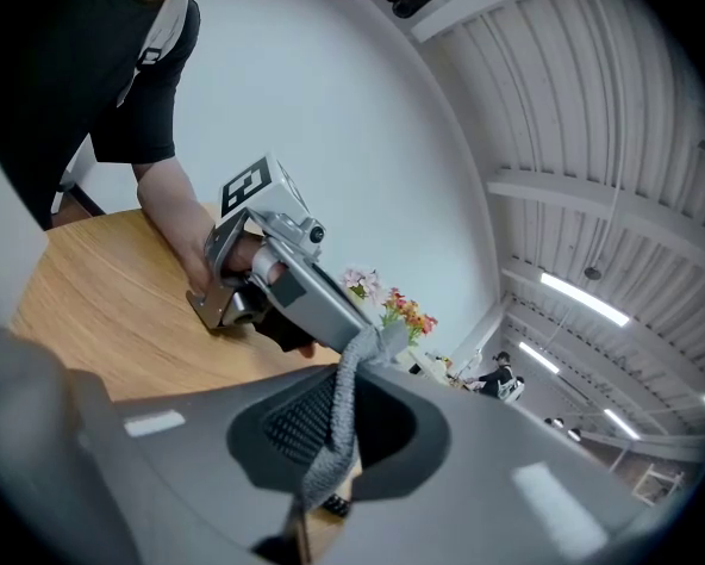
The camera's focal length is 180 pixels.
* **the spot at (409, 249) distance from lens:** 179 centimetres
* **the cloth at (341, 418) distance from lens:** 8 centimetres
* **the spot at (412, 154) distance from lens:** 138 centimetres
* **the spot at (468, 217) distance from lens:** 196 centimetres
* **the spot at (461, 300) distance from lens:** 262 centimetres
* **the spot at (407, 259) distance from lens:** 184 centimetres
